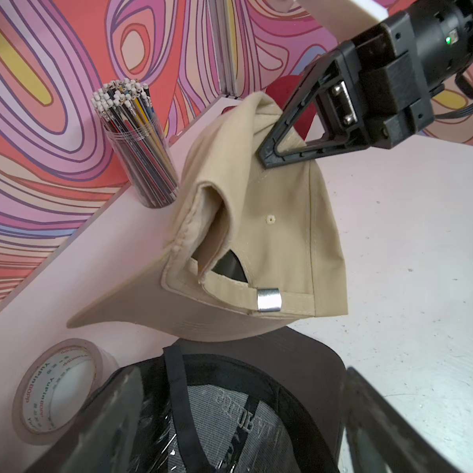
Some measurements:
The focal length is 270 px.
Moving forward 6 centimetres along where it's aimed, does the hand stay short of the beige baseball cap at 260,212?

yes

What distance separates the tape roll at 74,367 from the camera?

34.3 centimetres

Is the beige baseball cap at 260,212 within 5 centimetres of the gripper's line of approach?

yes

Check whether the tape roll lies right of the TCP.

no

